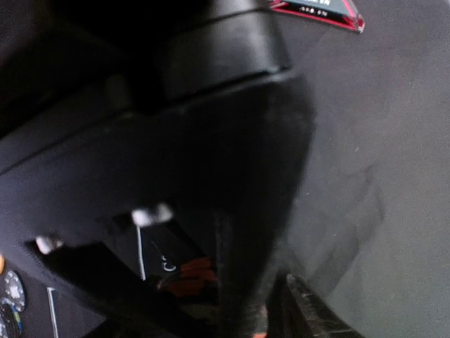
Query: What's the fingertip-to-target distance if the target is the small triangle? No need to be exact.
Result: Close to 165 mm.
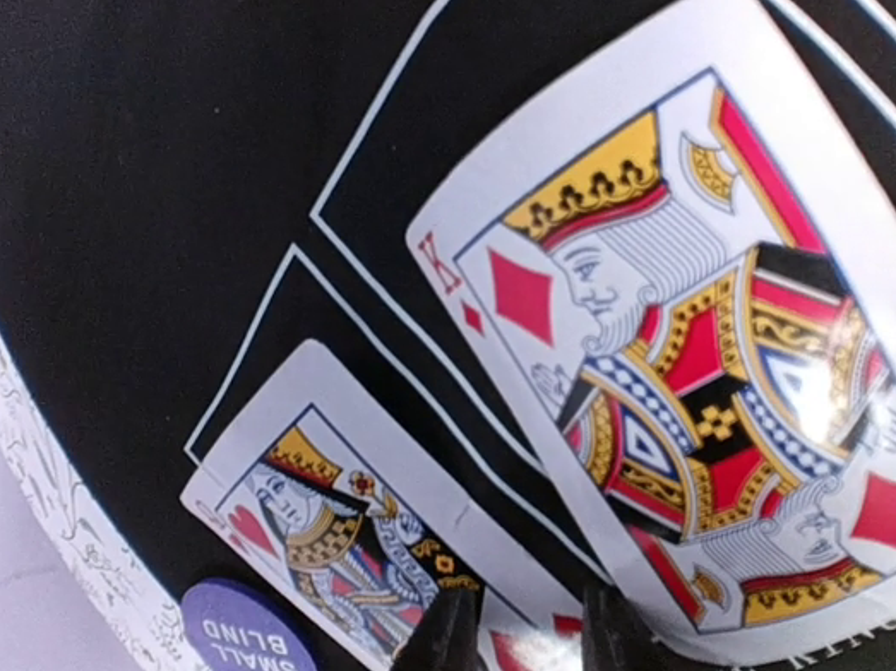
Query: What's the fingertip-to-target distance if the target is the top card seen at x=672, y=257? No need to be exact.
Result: Close to 66 mm.
